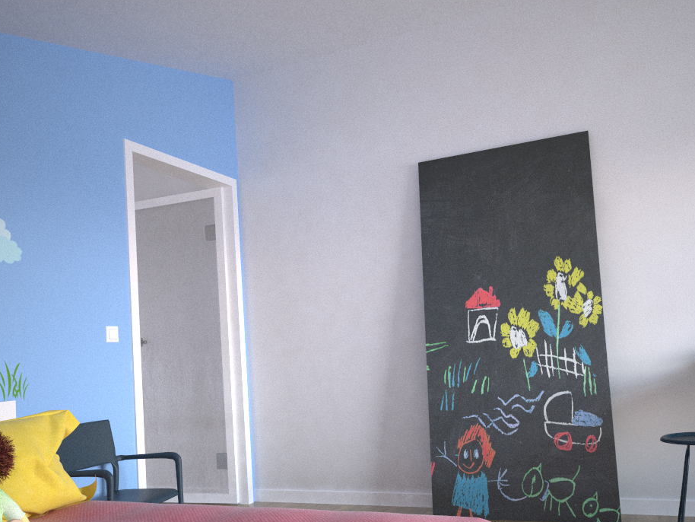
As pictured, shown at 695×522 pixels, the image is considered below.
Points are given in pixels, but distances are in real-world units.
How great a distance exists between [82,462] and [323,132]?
2432mm

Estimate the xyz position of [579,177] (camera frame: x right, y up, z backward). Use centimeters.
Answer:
(123, 44, -360)

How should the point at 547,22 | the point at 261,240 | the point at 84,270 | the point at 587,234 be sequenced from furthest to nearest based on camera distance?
the point at 261,240, the point at 547,22, the point at 587,234, the point at 84,270

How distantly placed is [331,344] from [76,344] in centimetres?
156

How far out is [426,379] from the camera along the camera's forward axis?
153 inches

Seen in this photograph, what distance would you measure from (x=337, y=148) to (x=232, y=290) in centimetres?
114

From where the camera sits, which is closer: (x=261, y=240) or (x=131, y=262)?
(x=131, y=262)

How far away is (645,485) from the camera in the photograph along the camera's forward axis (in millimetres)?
3348

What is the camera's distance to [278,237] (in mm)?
4428

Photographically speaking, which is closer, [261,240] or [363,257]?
[363,257]

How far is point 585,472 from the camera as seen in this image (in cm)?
328

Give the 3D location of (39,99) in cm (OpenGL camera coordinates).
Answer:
(-142, 74, -318)

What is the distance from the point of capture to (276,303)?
14.4ft

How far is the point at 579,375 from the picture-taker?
3391 mm

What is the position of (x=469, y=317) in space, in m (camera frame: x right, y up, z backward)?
(0.67, -0.31, -3.70)

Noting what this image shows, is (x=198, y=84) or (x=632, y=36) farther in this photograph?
(x=198, y=84)

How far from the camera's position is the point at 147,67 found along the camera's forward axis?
3.90 metres

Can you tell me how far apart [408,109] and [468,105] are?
37 centimetres

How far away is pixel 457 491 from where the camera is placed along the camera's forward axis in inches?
139

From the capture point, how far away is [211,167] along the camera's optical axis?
435 cm

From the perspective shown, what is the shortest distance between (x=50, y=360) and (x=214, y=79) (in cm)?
225

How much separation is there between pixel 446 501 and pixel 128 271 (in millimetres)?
2090

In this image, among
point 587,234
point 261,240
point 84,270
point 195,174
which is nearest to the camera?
point 84,270
